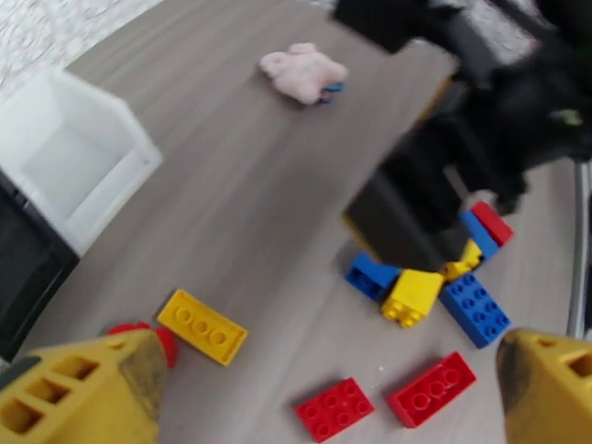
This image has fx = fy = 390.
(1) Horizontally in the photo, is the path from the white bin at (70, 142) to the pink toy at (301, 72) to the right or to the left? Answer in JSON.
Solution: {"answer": "right"}
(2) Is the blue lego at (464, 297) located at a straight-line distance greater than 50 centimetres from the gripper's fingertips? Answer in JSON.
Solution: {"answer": false}
